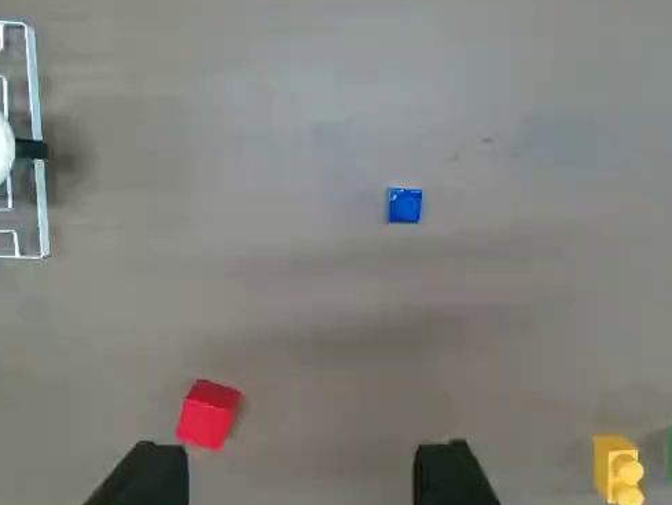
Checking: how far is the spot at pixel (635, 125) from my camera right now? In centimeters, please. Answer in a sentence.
From the viewpoint of this photo, the spot at pixel (635, 125) is 52.1 cm away.
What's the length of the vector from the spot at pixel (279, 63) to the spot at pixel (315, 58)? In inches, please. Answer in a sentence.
The estimated distance from the spot at pixel (315, 58) to the spot at pixel (279, 63) is 1.4 in.
